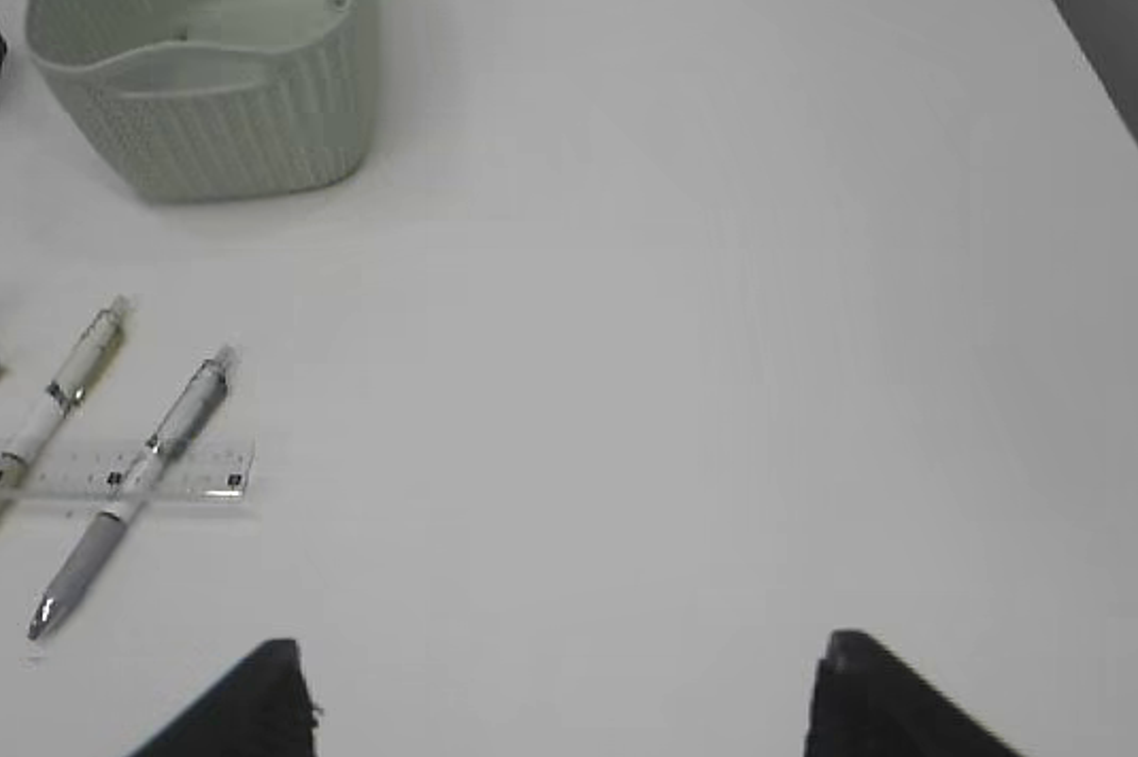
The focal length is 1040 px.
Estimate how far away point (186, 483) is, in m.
0.432
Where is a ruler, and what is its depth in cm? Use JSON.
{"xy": [75, 477], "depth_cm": 43.3}
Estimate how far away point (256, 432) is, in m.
0.455
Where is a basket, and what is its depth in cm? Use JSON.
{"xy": [211, 73], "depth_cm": 46.8}
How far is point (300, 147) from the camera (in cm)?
50.3
